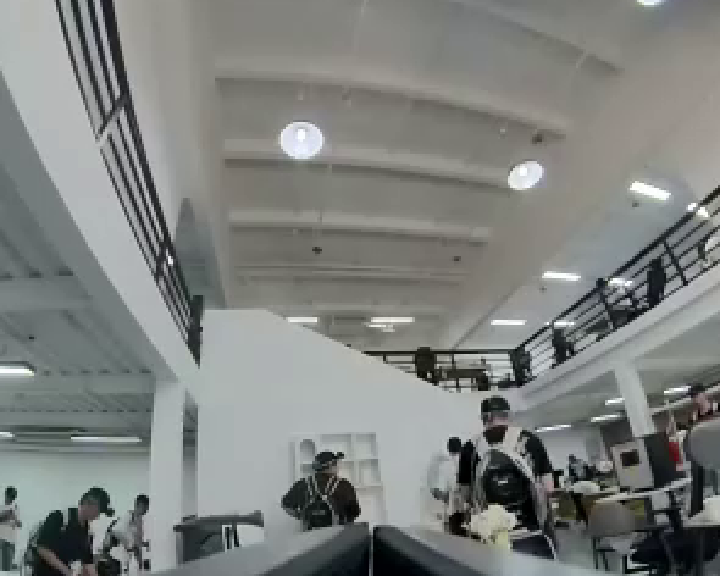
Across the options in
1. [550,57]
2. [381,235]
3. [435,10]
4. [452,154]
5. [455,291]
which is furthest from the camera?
[455,291]

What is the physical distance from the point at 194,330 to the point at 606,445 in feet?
34.298

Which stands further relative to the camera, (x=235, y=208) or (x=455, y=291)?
(x=455, y=291)

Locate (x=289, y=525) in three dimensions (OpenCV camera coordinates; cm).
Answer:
(-82.1, 265.9, 359.4)

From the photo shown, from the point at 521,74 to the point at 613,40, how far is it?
1.517 m

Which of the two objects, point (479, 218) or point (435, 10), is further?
point (479, 218)

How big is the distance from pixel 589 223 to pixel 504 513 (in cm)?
728.3

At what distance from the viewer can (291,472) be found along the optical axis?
3.933 metres

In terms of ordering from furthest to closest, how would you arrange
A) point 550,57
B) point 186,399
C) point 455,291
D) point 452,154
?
point 455,291, point 452,154, point 550,57, point 186,399

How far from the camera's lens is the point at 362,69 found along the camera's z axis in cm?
509.6

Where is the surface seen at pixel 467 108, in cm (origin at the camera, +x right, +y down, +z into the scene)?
(166.7, -287.9, 556.7)

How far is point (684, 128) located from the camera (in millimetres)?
4243

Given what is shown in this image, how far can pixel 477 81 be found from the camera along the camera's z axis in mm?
5345

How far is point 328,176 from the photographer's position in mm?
6790

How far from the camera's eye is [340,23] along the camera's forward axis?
449.1 cm

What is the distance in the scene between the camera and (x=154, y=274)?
3367 millimetres

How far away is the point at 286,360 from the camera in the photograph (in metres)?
4.724

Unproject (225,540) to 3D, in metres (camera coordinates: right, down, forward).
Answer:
(-1.082, 1.958, 2.404)

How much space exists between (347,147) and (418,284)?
4489mm

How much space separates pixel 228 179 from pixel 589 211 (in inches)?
259.64

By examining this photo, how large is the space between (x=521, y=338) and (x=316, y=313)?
6.549 m

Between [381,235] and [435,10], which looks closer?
[435,10]

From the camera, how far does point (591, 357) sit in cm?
534.1
